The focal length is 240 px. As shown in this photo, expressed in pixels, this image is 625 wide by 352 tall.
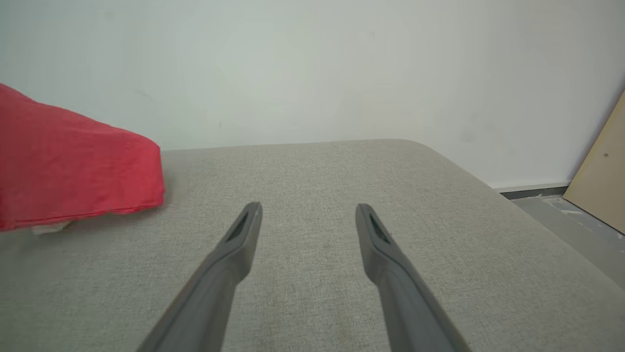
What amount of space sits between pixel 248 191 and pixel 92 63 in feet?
1.667

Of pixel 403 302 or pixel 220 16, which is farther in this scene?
pixel 220 16

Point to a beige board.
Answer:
(600, 186)

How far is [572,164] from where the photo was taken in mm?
887

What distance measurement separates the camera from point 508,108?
71.6cm

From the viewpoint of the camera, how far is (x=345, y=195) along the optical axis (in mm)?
296

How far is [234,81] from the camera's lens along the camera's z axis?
0.559 meters

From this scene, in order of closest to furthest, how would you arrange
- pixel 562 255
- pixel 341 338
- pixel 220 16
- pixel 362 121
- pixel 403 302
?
pixel 403 302 < pixel 341 338 < pixel 562 255 < pixel 220 16 < pixel 362 121

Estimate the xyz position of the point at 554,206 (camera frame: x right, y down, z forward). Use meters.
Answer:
(0.952, 0.115, 0.890)

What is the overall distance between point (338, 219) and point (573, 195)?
3.958 feet

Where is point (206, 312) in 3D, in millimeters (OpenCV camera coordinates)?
(-26, 34, 60)

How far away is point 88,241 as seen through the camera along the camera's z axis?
0.219 meters

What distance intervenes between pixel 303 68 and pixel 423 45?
0.994 feet

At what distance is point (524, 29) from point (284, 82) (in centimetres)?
65.4

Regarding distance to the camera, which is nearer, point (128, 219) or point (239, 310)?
point (239, 310)

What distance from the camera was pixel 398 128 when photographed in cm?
68.6

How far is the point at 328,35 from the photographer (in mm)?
541

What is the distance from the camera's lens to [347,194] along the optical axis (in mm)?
296
